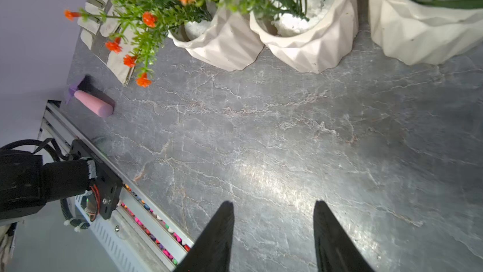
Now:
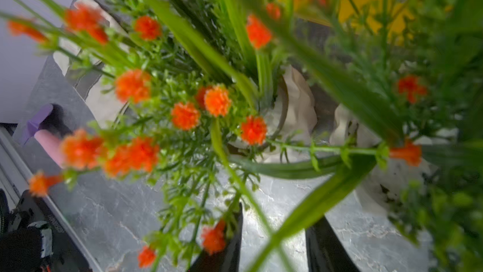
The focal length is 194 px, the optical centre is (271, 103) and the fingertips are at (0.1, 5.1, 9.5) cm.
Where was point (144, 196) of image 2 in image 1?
[154, 121]
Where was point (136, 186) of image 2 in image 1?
[147, 116]
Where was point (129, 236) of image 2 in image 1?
[146, 152]
